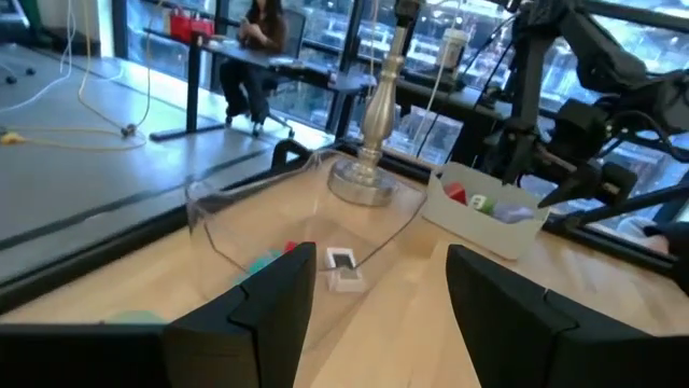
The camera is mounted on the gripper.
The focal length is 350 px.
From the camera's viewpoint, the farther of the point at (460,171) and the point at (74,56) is the point at (74,56).
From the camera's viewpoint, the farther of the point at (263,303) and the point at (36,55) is the point at (36,55).
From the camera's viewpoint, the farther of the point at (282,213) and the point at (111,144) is the point at (111,144).
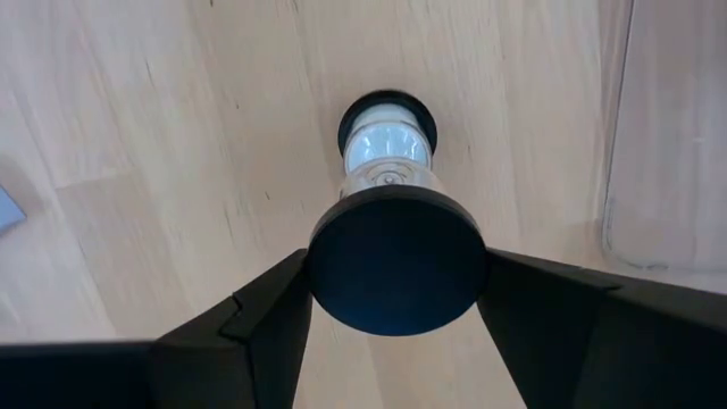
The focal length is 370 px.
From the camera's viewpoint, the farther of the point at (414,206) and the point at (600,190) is the point at (600,190).
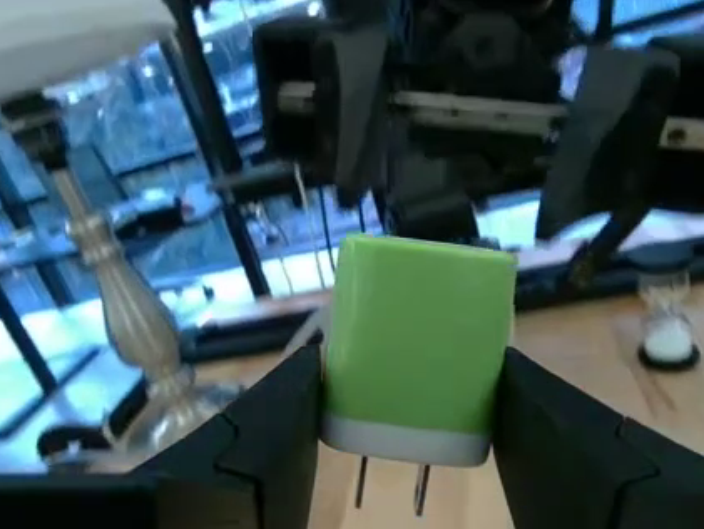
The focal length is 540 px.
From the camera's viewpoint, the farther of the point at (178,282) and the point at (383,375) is the point at (178,282).
